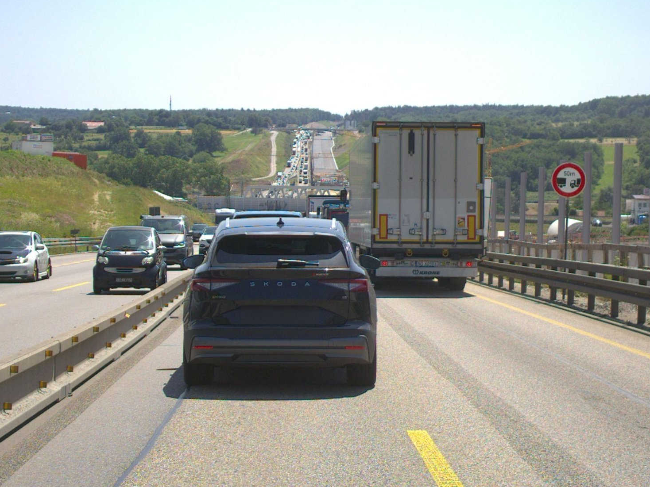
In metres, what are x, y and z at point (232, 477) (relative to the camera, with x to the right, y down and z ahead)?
(-0.56, 1.41, 9.20)

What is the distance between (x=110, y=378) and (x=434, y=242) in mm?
20104

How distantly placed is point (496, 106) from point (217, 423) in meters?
24.0

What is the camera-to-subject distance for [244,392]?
13.9m

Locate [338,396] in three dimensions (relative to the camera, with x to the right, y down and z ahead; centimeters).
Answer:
(12, 137, 1364)

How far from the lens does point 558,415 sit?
12490 mm

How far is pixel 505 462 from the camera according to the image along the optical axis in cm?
991

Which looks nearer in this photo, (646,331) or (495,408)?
(495,408)

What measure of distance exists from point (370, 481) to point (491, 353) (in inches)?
383

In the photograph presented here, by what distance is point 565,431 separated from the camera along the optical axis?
11.6m

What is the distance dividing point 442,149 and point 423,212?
1.48 metres

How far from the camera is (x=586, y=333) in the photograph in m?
22.0

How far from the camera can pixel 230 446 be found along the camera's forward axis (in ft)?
34.5

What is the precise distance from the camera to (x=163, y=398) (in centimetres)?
1335

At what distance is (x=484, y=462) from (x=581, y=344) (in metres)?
10.6

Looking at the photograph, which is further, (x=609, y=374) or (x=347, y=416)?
(x=609, y=374)

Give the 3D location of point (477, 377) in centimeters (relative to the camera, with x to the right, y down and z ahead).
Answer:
(157, 137, 1562)

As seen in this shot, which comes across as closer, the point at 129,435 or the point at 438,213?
the point at 129,435

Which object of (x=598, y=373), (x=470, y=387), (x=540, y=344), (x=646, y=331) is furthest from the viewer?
(x=646, y=331)

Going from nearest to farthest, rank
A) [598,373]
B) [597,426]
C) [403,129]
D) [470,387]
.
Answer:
[597,426], [470,387], [598,373], [403,129]

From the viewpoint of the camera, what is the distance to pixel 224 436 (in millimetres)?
11023

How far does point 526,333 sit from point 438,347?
9.63 ft

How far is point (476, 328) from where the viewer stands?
2291cm
